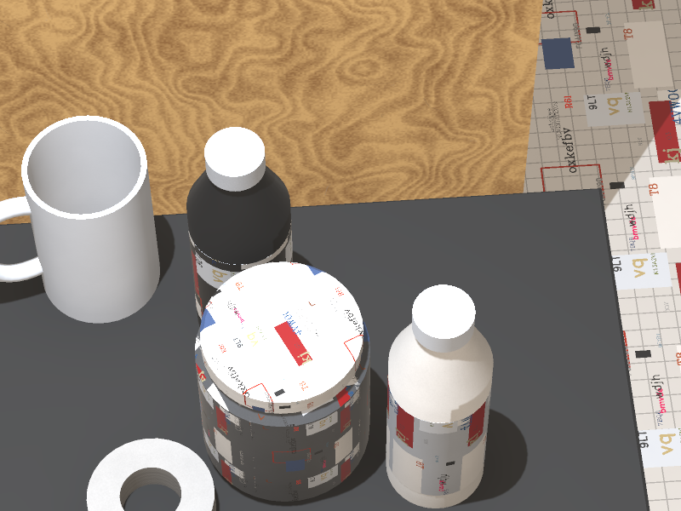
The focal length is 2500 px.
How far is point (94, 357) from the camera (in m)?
1.36
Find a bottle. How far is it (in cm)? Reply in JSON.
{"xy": [438, 401], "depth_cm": 121.6}
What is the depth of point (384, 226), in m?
1.40
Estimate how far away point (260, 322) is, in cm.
124.5
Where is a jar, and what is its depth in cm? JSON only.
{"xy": [283, 381], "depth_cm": 122.7}
